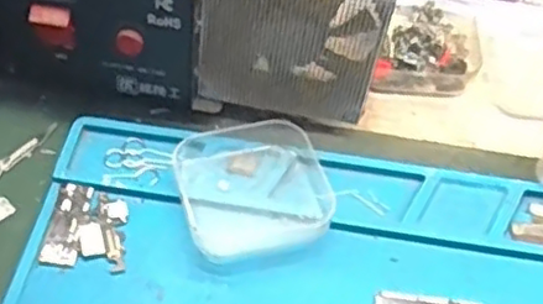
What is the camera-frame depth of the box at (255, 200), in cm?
34.0
